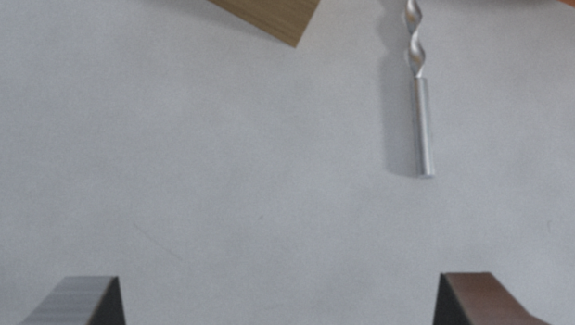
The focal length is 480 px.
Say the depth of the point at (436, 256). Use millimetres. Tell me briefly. The point at (436, 256) sits 146 mm from the camera.
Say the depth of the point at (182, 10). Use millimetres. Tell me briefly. The point at (182, 10) sits 145 mm from the camera.
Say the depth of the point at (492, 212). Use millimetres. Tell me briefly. The point at (492, 212) sits 153 mm from the camera.
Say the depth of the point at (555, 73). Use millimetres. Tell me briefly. The point at (555, 73) sits 170 mm from the camera.
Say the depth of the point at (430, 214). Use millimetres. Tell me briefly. The point at (430, 214) sits 149 mm from the camera.
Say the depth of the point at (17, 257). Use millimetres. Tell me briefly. The point at (17, 257) sits 122 mm from the camera.
